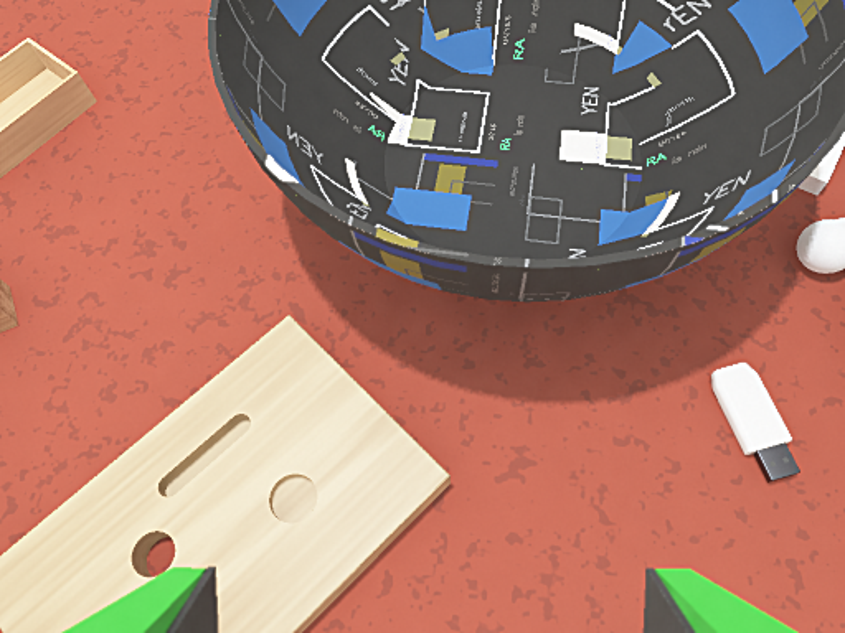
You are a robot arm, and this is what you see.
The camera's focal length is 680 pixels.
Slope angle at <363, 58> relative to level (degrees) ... 51
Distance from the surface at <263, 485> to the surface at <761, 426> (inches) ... 7.7
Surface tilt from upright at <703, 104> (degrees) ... 39
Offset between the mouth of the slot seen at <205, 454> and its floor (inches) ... 0.3
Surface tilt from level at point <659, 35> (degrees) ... 53
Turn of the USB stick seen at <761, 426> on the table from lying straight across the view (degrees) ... 75
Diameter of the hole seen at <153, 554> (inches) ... 0.6
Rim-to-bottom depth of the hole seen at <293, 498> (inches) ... 0.2
